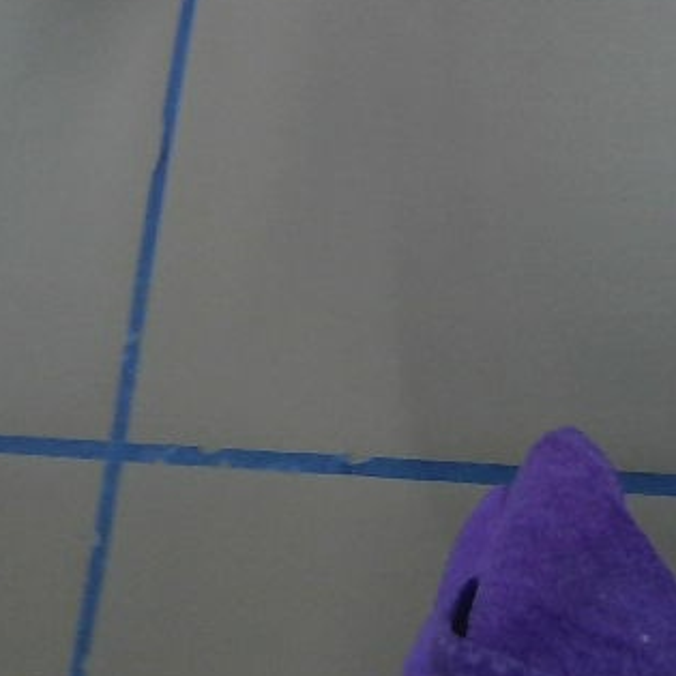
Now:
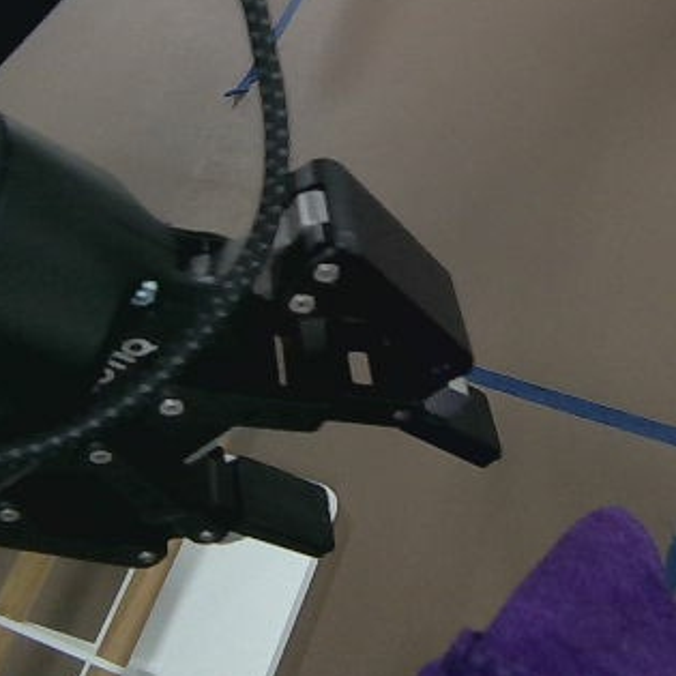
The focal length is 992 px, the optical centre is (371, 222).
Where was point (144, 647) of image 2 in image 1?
out of view
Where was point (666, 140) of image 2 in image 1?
[54, 149]
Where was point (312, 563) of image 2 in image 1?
out of view
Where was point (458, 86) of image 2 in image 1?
out of view
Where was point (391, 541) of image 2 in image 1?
out of view
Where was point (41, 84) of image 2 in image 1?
out of view
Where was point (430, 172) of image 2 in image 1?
out of view
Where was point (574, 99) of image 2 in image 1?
out of view
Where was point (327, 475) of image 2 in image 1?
out of view
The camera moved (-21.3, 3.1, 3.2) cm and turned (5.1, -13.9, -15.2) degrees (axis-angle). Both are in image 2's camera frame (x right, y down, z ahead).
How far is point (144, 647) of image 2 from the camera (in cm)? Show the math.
Same point in image 1: out of view, so can't triangulate
Depth ≈ 55.1 cm
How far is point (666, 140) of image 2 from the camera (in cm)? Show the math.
Same point in image 1: (54, 149)
Lens distortion: small
With the camera's turn undone = (54, 149) rotated by (-5.1, 13.9, 15.2) degrees = (320, 192)
Disparity in x = 320 − 666 = -346 px
Pixels from centre = 320 − 371 = -51 px
Depth = (focal length × move right − pixels from centre × move ahead) ÷ disparity = (992 × (-21.3) − (-51) × 3.2) ÷ (-346) = (-21129.6 − (-163.2)) ÷ (-346) = -20966.4 ÷ (-346) = 60.6 cm
